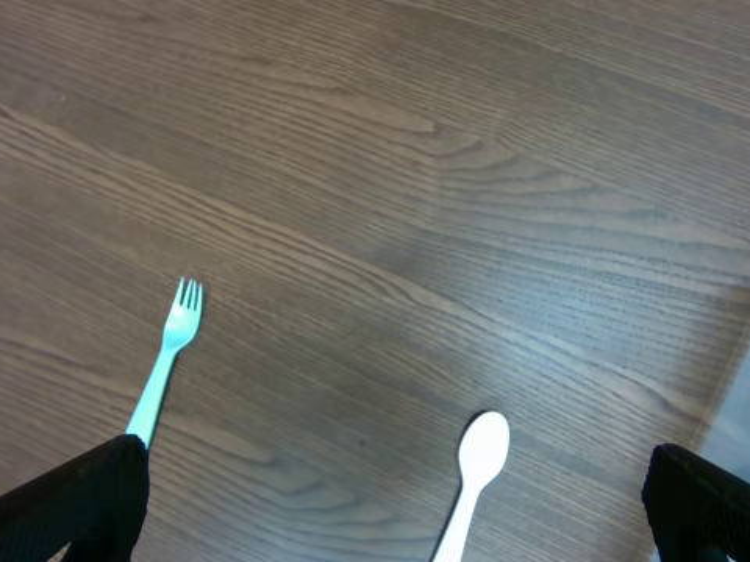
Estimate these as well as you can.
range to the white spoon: 36.2 cm.
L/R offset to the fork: Left 16.6 cm.
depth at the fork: 39.0 cm.
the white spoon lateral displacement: Right 5.9 cm.
